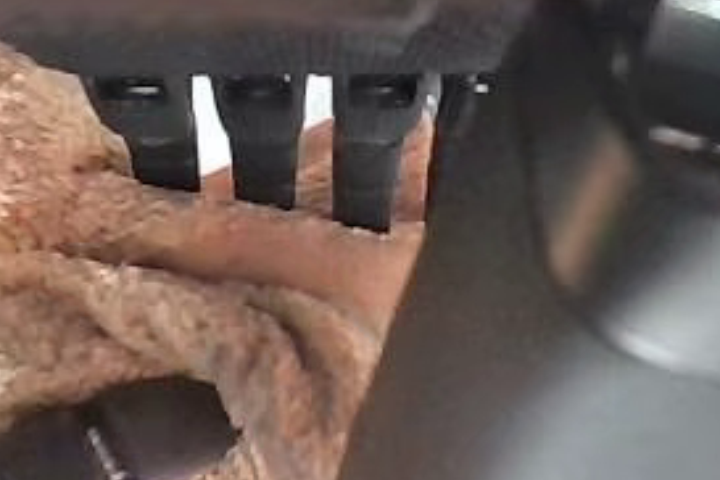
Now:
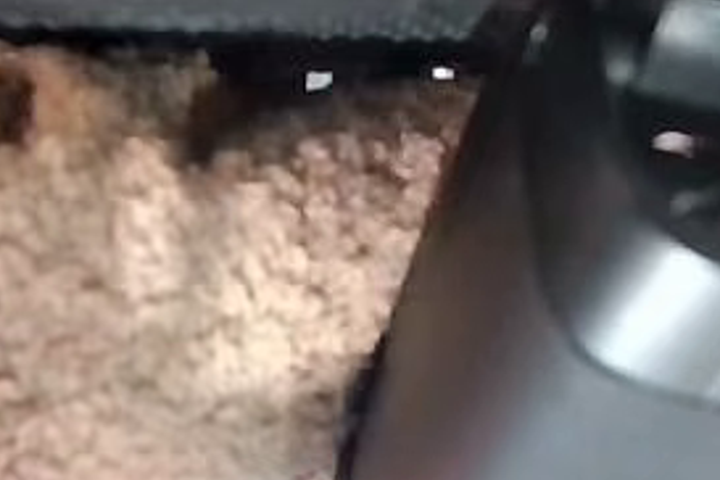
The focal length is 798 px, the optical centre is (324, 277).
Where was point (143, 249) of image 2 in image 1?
moved
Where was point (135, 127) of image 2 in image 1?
moved
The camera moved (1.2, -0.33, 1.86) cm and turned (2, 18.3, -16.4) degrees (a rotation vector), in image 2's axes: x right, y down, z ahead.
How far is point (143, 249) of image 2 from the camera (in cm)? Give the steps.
Match in image 1: it moved, so can't triangulate
Estimated depth ≈ 8.3 cm
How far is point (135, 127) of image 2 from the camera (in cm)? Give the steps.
Match in image 1: it moved, so can't triangulate
Estimated depth ≈ 8.2 cm
